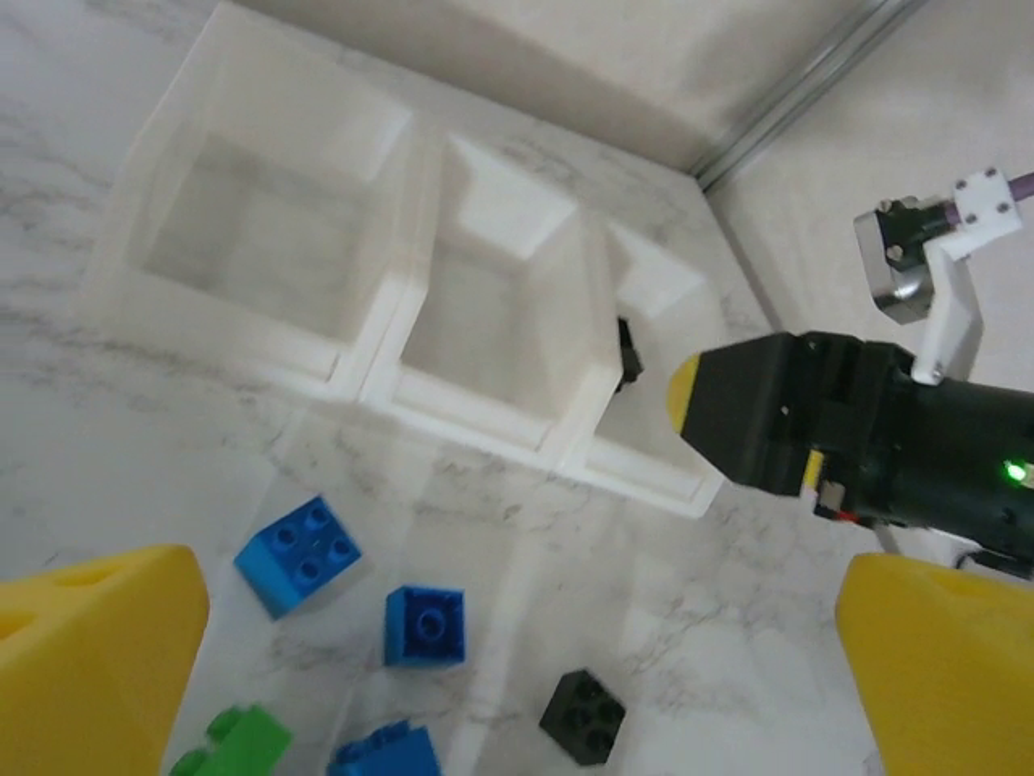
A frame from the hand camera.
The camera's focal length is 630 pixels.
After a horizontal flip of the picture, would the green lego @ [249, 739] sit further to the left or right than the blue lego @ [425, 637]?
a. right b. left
a.

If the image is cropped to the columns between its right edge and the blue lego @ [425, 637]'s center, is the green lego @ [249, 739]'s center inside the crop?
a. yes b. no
b.

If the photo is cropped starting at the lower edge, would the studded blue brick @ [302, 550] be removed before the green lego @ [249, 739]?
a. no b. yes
a.

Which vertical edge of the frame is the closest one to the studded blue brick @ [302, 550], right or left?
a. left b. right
a.

